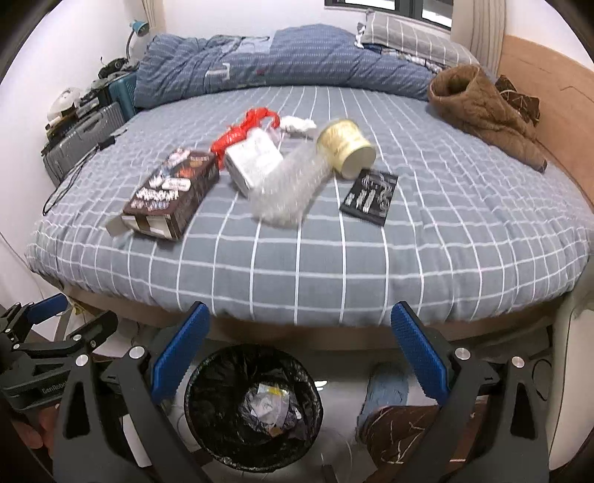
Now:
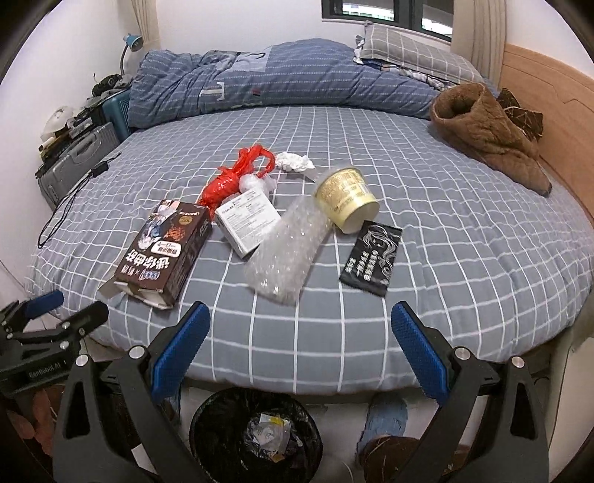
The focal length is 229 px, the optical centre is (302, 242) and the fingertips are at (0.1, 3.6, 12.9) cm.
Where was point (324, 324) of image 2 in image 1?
[325, 246]
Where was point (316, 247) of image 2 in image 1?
[317, 181]
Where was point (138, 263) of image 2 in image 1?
[148, 198]
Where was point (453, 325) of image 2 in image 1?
[453, 260]
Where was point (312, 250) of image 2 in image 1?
[314, 183]
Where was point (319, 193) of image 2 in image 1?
[321, 140]
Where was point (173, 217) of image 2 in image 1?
[184, 162]
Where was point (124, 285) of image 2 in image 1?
[131, 220]
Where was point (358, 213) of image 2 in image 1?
[356, 157]
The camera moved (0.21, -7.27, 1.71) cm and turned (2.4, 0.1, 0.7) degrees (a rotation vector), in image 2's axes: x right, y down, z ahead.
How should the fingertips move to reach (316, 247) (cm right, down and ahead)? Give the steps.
Same point in image 1: (317, 181)
Lens distortion: small
Corrected for the turn = (317, 181) rotated by (-2.4, -0.1, -0.7) degrees = (316, 191)
Disparity in y = 191 − 247 = -56 px
Pixels from centre = 191 − 242 = -51 px
Depth = (focal length × move down − pixels from centre × move ahead) ÷ disparity = (229 × (-7.27) − (-51) × 1.71) ÷ (-56) = (-1664.83 − (-87.21)) ÷ (-56) = -1577.62 ÷ (-56) = 28.2 cm
Right of the camera = (x − centre x) × depth ÷ focal length = (316 − 302) × 28.2 ÷ 229 = 1.7 cm
Down from the camera = (y − centre y) × depth ÷ focal length = (247 − 242) × 28.2 ÷ 229 = 0.6 cm
From the fingertips = (right, down, depth) − fingertips = (1.7, 0.6, 28.2) − (0.1, 3.6, 12.9) = (1.6, -3.0, 15.3) cm
Between the fingers? no
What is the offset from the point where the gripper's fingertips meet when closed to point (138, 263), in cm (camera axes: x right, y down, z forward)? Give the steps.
Same point in image 1: (148, 198)
Lens distortion: too large to triangulate
Depth by eye ≈ 23.5 cm
Right of the camera ≈ -20.8 cm
Down from the camera ≈ 2.7 cm
From the fingertips = (right, down, depth) − fingertips = (-20.8, 2.7, 23.5) − (0.1, 3.6, 12.9) = (-20.9, -0.9, 10.6) cm
Between the fingers? no
